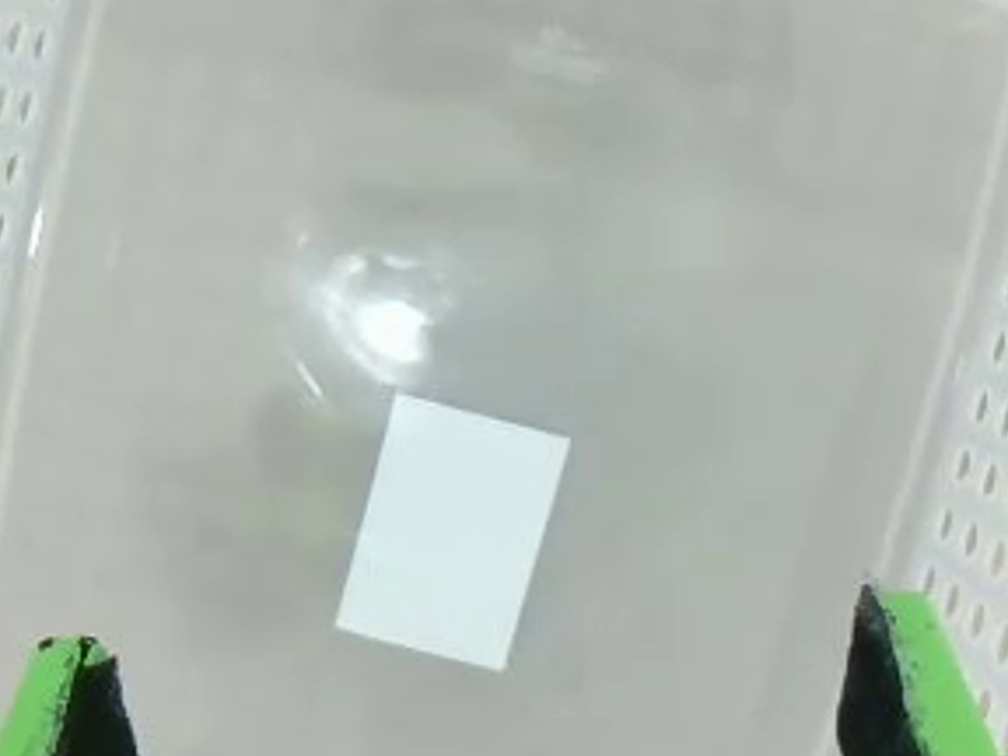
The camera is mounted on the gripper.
Operator: Width of the small white label greater than 24 millimeters? Answer yes or no.
Robot: yes
Operator: How much distance separates the camera from the basket?
Robot: The camera is separated from the basket by 244 millimeters.
Operator: Distance of the basket seen at (526, 148) relative to the small white label seen at (467, 481)?
Robot: Straight-line distance, the small white label seen at (467, 481) to the basket seen at (526, 148): 67 millimeters.
